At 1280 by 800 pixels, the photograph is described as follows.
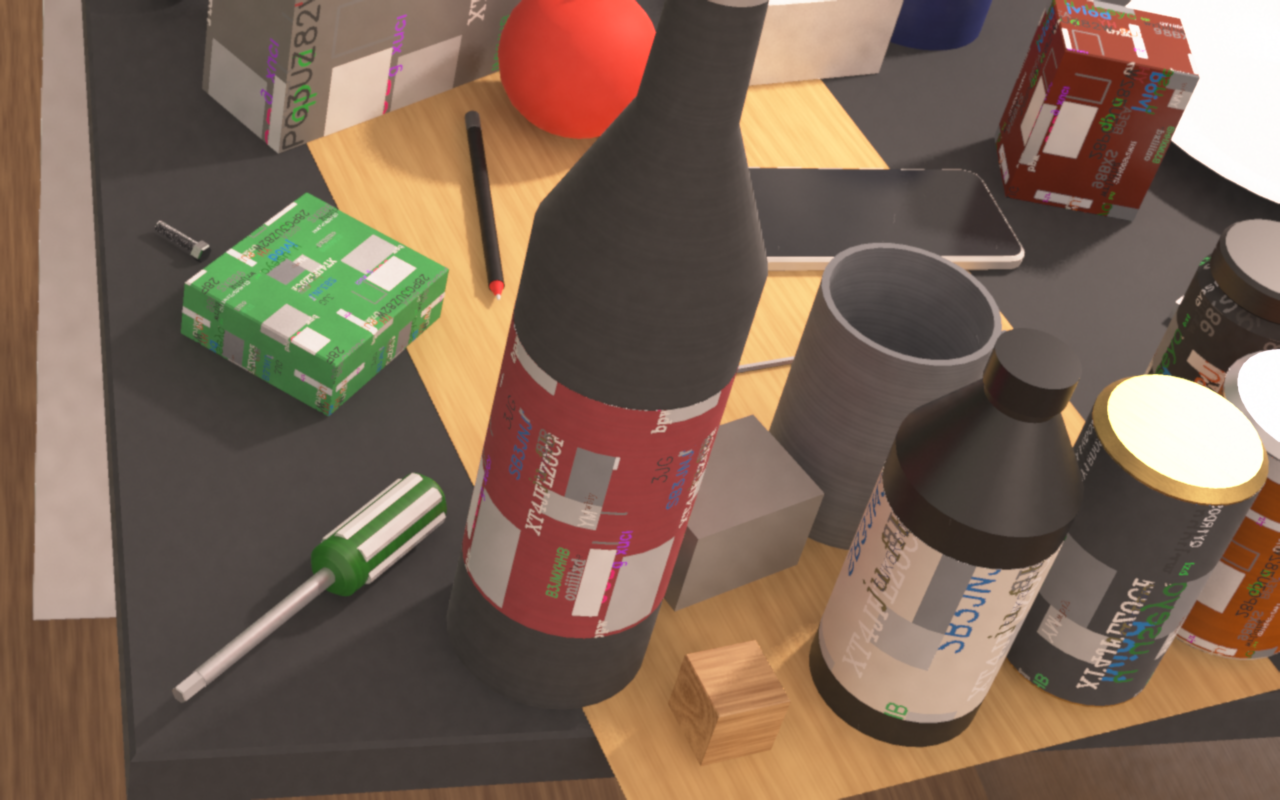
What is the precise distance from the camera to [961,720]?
0.760 meters

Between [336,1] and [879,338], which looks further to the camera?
[336,1]

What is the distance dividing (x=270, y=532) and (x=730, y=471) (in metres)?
0.177

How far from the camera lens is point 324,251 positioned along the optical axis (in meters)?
0.854

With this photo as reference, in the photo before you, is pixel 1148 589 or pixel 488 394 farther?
pixel 488 394

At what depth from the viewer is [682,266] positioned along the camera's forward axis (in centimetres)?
61.1

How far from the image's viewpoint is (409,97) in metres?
0.990

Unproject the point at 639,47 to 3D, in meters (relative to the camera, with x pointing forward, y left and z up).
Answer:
(0.963, 0.000, 0.166)

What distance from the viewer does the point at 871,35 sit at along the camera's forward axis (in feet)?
3.554

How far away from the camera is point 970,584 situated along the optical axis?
2.297 feet

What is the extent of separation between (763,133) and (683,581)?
1.110 ft

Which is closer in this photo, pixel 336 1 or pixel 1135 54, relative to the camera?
pixel 336 1

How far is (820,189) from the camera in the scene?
1000mm

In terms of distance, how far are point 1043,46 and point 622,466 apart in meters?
0.465

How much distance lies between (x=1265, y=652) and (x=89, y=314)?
1.034 meters

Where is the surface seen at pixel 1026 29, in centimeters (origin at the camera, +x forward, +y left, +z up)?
(117.6, -22.3, 21.3)

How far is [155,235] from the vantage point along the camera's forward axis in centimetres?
88.4

